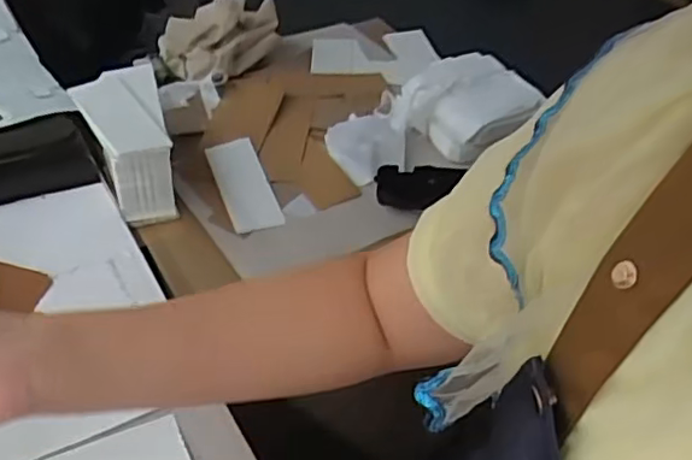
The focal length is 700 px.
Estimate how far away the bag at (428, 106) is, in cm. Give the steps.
Endpoints: (351, 180), (517, 73)
Physical size ≈ 22.2 cm
Size in the image = sqrt((517 - 351)^2 + (180 - 73)^2) = 197 px
Depth = focal length * physical size / size in the image = 700 * 22.2 / 197 = 78.9 cm
